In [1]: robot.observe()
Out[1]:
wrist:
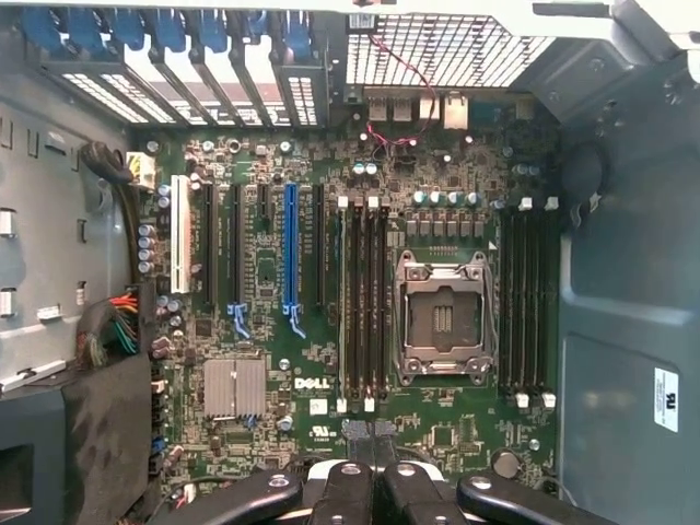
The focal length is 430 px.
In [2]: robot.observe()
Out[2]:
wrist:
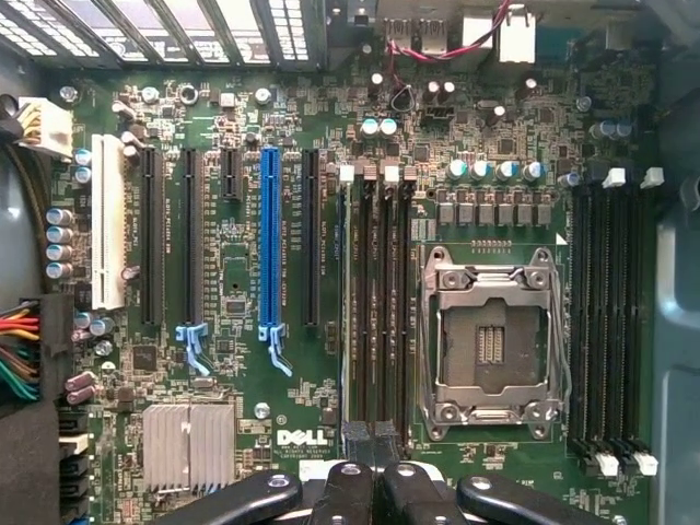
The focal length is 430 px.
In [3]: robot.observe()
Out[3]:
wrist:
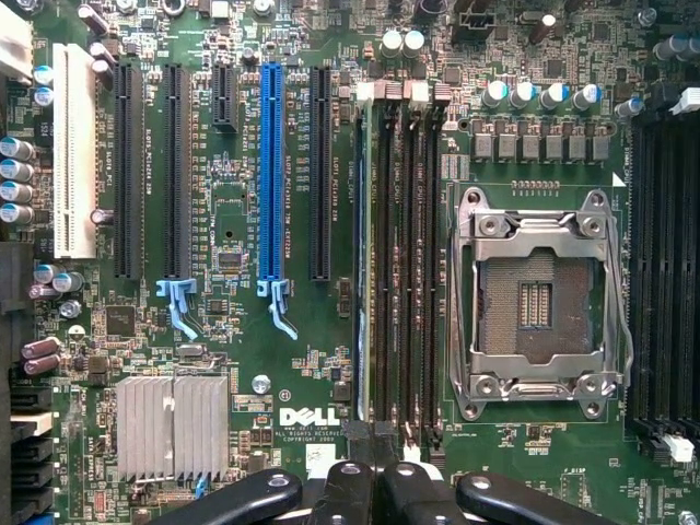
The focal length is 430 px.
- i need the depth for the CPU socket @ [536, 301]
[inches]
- 7.5 in.
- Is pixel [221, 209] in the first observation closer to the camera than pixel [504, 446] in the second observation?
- No.
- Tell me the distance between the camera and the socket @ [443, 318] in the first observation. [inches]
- 13.0 in.
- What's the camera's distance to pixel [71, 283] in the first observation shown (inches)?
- 10.0 in.
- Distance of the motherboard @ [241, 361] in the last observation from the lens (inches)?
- 7.4 in.
